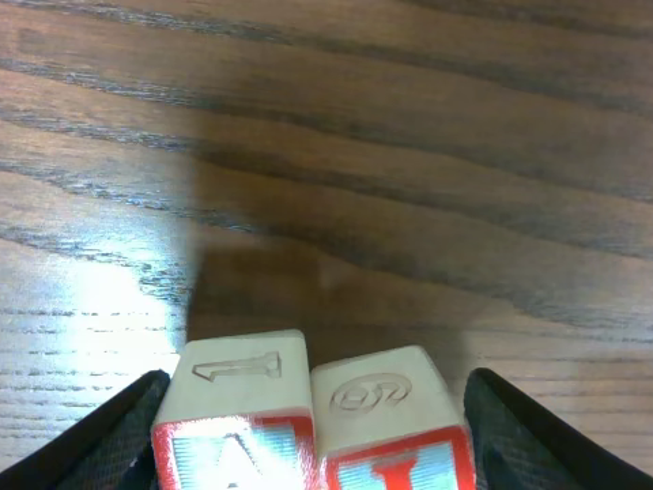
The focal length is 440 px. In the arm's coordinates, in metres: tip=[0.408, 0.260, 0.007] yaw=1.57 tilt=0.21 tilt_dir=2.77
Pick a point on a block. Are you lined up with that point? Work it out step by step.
Block: pixel (233, 422)
Spot straight below the gripper: (312, 405)
Gap right in the picture ≈ -0.015 m
Gap up in the picture ≈ 0.007 m, ignoring height (the point only appears below the landing spot because of the viewpoint)
Picture right, in the arm's axes = (cos(yaw), sin(yaw)) = (cos(1.57), sin(1.57)) = (0.001, 1.000)
Picture up, in the arm's axes = (-sin(yaw), cos(yaw)) = (-1.000, 0.001)
Move = gap right × picture right + gap up × picture up = -0.015 × (0.001, 1.000) + 0.007 × (-1.000, 0.001) = (-0.007, -0.015) m
Target = tip + move = (0.408, 0.260) + (-0.007, -0.015) = (0.401, 0.245) m
Distance to move = √((-0.007)² + (-0.015)²) = 0.017 m
Lined up (within 0.02 m)? 0.017 < 0.02, so yes
